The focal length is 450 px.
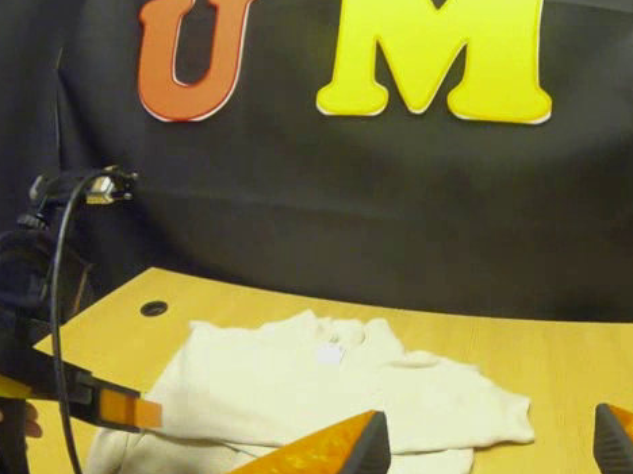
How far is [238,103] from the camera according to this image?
75.2 cm

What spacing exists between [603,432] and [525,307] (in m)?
0.64

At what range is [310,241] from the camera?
79.5 centimetres

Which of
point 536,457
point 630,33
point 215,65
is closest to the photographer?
point 536,457

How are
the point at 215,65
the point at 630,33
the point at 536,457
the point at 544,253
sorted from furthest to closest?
the point at 215,65 → the point at 544,253 → the point at 630,33 → the point at 536,457

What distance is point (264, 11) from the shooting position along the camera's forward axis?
67.9 centimetres

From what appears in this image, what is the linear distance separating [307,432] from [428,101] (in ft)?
1.80

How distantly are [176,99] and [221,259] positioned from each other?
37.3 cm

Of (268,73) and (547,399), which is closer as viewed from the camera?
(547,399)

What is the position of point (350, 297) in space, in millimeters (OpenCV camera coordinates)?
(62, 129, 811)

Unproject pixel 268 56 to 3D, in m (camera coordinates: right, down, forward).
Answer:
(-0.110, -0.348, 0.702)

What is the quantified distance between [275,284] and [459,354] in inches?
15.88

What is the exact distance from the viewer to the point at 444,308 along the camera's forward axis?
74.5 cm

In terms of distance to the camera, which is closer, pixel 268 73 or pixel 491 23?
pixel 491 23

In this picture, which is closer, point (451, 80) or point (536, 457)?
point (536, 457)

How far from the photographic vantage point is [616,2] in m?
0.44

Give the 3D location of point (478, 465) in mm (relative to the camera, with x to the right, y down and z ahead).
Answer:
(147, 284, 385)

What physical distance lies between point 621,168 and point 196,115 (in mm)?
766

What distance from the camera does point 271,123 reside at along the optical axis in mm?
741

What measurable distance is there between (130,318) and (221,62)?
556 millimetres

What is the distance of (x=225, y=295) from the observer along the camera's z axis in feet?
2.85

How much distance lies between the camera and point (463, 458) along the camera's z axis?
1.275 ft

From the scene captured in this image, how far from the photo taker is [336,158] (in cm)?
71.8
